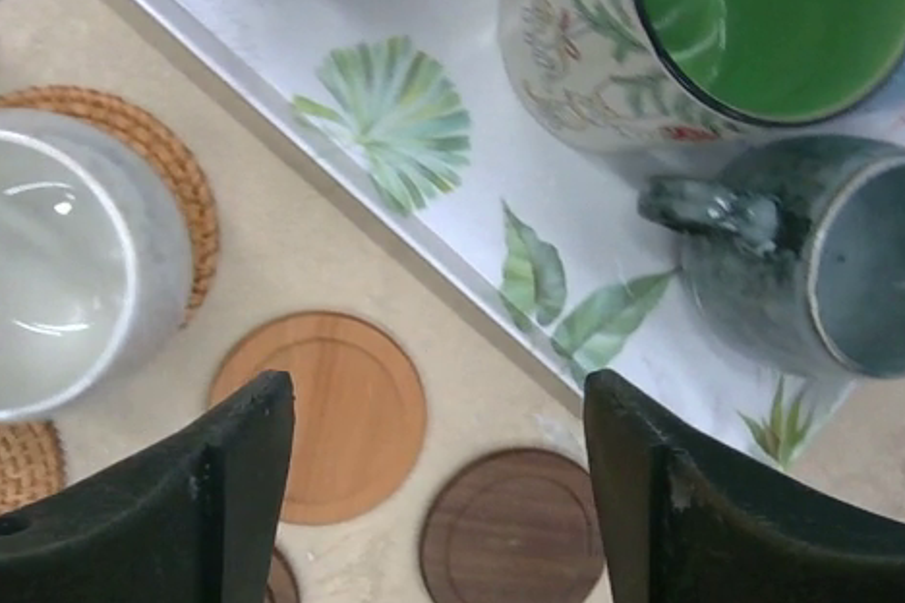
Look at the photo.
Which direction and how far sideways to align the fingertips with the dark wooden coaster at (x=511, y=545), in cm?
right 3.1 cm
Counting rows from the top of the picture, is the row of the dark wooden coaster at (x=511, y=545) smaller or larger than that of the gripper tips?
larger
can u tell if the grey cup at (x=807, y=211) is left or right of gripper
right
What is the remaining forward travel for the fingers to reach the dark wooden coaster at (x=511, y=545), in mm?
47 mm
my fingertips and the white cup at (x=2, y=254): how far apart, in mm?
203 mm
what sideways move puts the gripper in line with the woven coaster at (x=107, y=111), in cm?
left 12.4 cm
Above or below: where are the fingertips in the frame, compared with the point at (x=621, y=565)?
above
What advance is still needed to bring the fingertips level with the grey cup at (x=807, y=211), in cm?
10.5 cm
